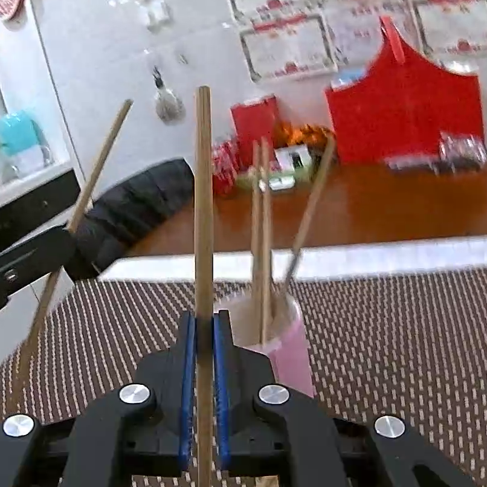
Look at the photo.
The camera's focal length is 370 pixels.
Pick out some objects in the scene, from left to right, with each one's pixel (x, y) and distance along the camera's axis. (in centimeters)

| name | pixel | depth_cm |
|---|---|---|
| black chair | [127, 212] | 90.6 |
| red box | [254, 122] | 102.3 |
| pink cup | [287, 352] | 25.2 |
| red gift bag | [404, 103] | 77.2 |

